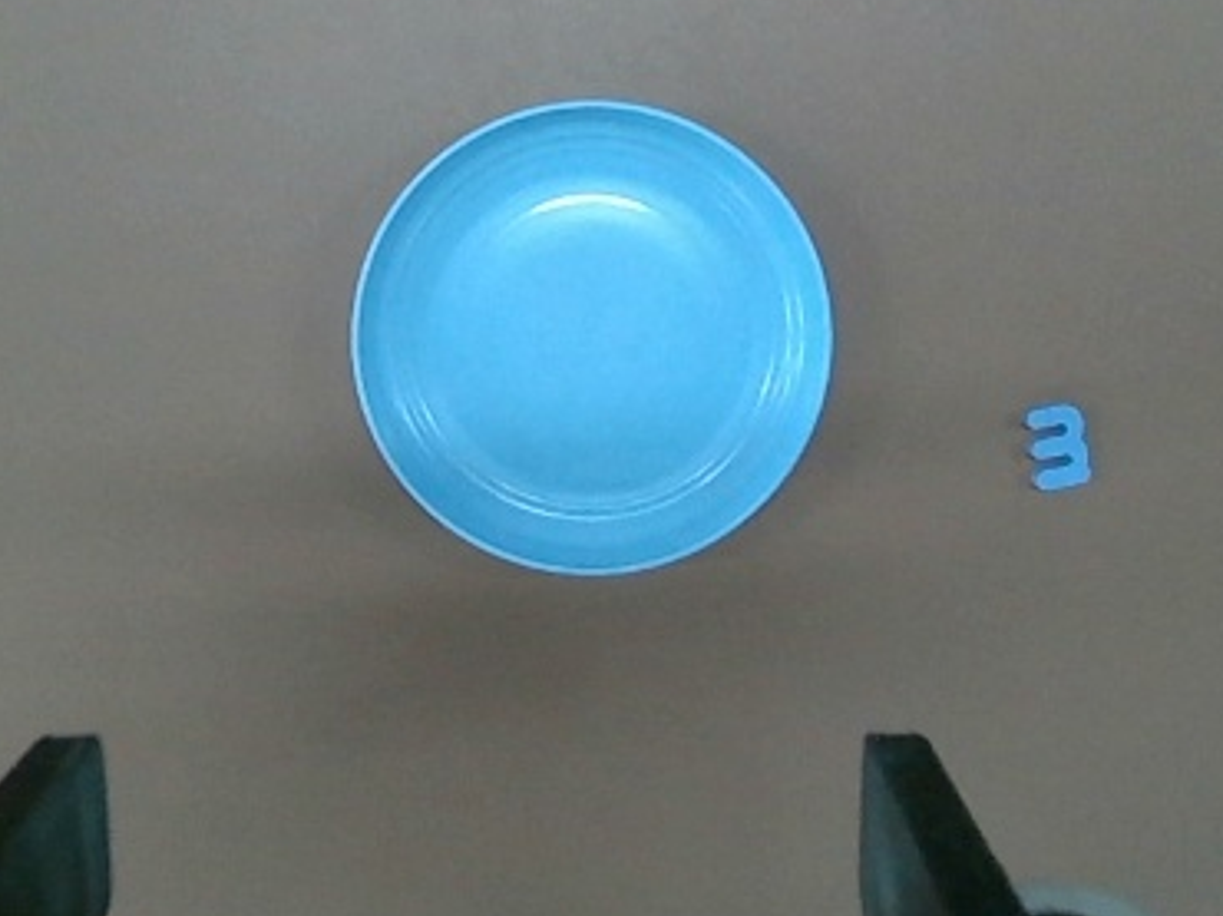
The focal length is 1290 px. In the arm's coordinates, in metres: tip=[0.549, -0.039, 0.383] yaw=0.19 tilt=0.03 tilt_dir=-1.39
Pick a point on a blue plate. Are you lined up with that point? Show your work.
Blue plate: pixel (593, 305)
Where the gripper would land: (546, 318)
Gap right in the picture ≈ 0.020 m
Gap up in the picture ≈ 0.005 m
Picture right, in the arm's axes = (cos(yaw), sin(yaw)) = (cos(0.19), sin(0.19)) = (0.982, 0.189)
Picture up, in the arm's axes = (-sin(yaw), cos(yaw)) = (-0.189, 0.982)
Move = gap right × picture right + gap up × picture up = 0.020 × (0.982, 0.189) + 0.005 × (-0.189, 0.982) = (0.019, 0.009) m
New position = tip + move = (0.549, -0.039) + (0.019, 0.009) = (0.568, -0.030) m
Length of the move = √(0.019² + 0.009²) = 0.021 m
Lined up (within 0.02 m)? 0.021 ≥ 0.02, so no
